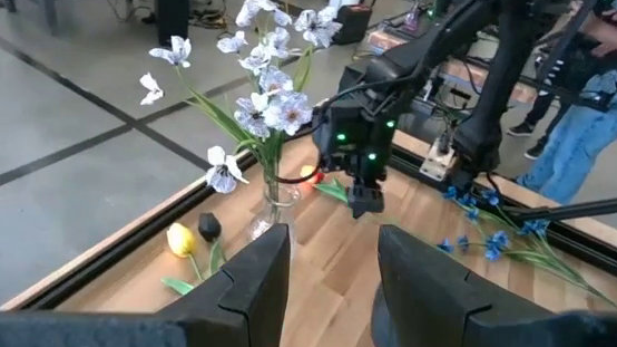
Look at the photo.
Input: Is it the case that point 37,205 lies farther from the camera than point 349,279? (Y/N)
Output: Y
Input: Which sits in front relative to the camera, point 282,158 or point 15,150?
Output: point 282,158
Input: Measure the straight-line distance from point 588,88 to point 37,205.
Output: 2.51 meters
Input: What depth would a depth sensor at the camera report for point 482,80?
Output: 1.62 meters
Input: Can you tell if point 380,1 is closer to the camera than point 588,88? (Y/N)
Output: N
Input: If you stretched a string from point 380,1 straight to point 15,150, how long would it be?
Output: 4.64 meters
